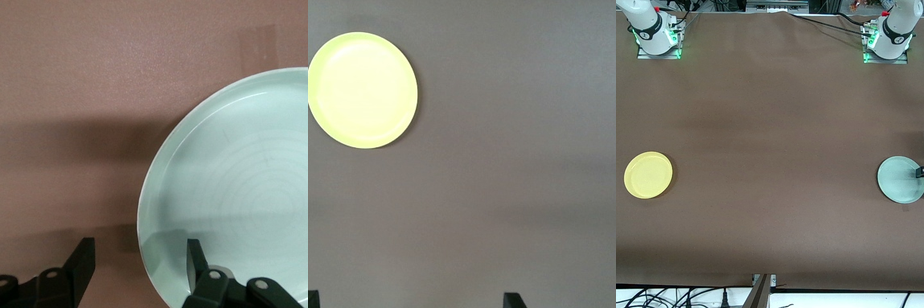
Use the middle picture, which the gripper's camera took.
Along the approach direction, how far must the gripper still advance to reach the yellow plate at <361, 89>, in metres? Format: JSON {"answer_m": 0.386}
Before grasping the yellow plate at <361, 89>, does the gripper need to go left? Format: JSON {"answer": true}
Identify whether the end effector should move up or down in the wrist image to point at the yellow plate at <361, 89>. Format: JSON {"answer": "up"}
